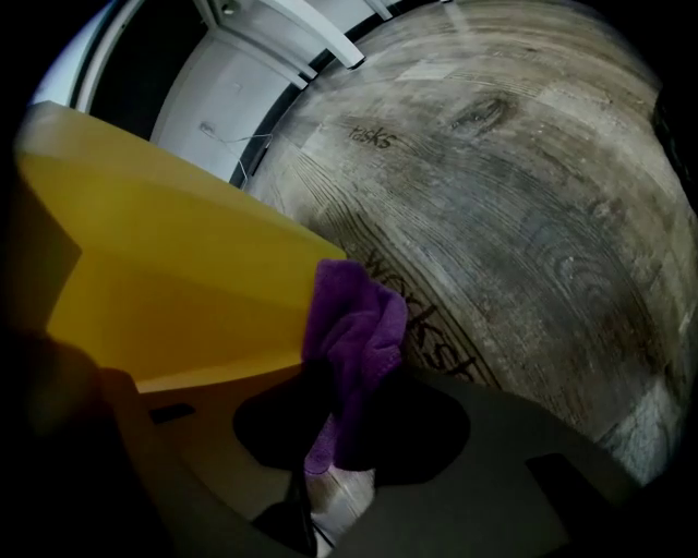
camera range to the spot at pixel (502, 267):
0.078 metres
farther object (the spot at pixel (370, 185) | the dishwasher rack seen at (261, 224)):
not in this picture
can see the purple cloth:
yep
